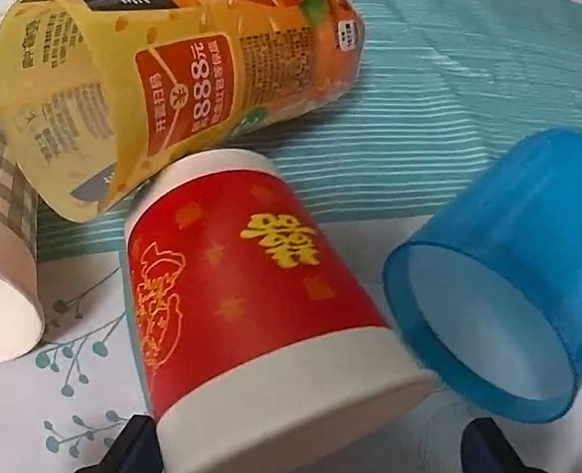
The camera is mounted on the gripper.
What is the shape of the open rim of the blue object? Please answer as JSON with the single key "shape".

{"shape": "round"}

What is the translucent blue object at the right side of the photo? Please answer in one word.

Cup

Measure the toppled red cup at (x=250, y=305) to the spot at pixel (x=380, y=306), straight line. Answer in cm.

around 9.4 cm

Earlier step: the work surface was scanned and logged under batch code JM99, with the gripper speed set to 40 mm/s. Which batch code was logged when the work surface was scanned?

Batch code JM99

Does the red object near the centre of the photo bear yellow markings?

Yes, the red object bears yellow markings.

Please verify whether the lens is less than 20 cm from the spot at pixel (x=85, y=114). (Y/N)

Y

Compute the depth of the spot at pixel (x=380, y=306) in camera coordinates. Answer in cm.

around 18.5 cm

